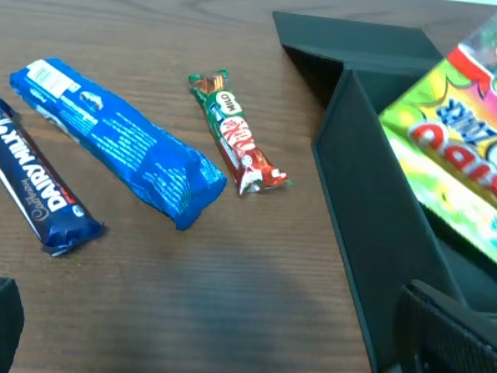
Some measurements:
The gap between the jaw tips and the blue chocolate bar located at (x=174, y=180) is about sixteen centimetres.
